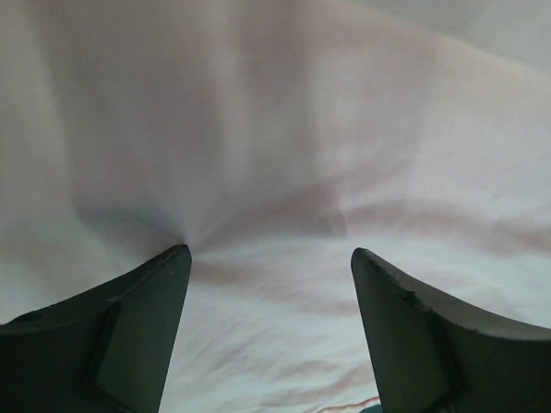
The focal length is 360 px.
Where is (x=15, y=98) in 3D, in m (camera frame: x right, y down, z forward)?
(-0.080, -0.033, 0.109)

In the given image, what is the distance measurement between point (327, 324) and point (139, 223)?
0.394 ft

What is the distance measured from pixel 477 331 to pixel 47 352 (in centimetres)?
7.6

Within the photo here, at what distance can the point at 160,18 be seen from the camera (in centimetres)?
11.0

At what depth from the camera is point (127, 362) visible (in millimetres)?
89

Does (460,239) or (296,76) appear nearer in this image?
(296,76)

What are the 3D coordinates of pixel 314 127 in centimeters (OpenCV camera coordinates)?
(1.5, -3.1, 14.1)

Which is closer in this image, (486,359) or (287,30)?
(486,359)

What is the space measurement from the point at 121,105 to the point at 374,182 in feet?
0.352

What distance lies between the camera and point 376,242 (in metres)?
0.181

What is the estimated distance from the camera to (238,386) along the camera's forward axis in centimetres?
21.1

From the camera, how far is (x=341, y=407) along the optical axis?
0.255 metres

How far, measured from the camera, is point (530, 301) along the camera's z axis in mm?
254

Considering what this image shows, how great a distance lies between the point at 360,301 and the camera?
141 mm

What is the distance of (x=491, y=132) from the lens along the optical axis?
16.6 cm

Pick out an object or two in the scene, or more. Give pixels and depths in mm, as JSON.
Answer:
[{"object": "cloth", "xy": [283, 124], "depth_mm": 137}]

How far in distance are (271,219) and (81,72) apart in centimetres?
8.9
